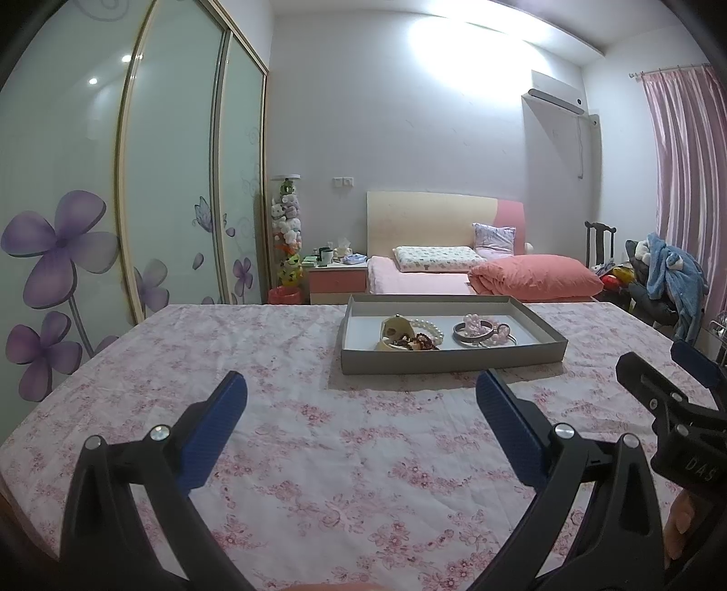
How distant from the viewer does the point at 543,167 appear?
2.147 m

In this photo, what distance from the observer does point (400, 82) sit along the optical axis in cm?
192.1

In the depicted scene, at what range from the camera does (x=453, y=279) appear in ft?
5.885

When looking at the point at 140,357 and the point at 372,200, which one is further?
the point at 372,200

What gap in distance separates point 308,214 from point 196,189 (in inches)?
45.73

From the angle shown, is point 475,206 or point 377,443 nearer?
point 377,443

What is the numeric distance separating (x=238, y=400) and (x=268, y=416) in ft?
0.630

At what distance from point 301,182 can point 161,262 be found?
1.518 metres

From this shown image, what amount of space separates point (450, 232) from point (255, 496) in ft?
7.793

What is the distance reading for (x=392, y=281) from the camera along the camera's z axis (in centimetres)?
174.5

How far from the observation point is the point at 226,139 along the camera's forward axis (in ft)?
4.627

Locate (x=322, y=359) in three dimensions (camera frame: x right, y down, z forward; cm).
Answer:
(-5.4, 8.6, 37.0)

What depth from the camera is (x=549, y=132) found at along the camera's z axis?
2.023m

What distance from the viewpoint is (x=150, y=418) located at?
22.2 centimetres

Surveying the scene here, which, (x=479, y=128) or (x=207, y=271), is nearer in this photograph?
(x=207, y=271)

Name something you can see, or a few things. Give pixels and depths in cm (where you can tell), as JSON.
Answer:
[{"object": "pink floral cloth", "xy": [318, 436], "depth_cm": 23.8}, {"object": "nightstand", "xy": [339, 280], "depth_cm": 210.5}, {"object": "bed", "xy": [422, 284], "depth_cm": 169.2}, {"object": "salmon quilt", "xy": [535, 272], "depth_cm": 121.9}, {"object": "pink curtain", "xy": [686, 172]}]

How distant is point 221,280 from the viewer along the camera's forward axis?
1.542m

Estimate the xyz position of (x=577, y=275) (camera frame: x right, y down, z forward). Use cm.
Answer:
(114.9, -11.2, 116.8)
